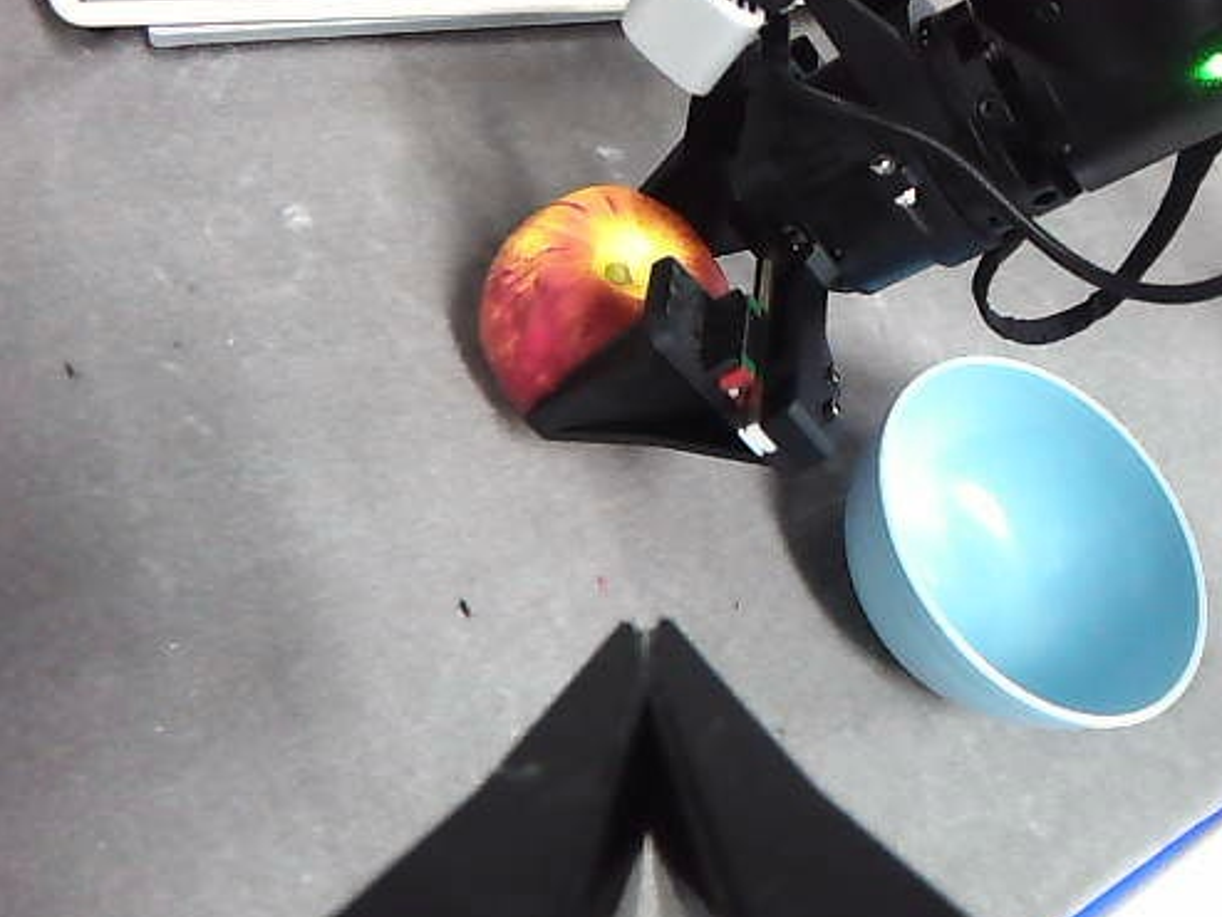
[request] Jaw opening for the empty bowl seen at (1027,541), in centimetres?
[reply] I'd say 11.6 cm.
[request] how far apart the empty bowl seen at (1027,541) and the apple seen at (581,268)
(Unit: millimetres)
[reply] About 199 mm, straight-line.
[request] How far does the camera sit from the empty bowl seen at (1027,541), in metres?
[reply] Around 0.404 m.
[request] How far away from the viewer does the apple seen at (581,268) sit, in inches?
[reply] 12.5 in.
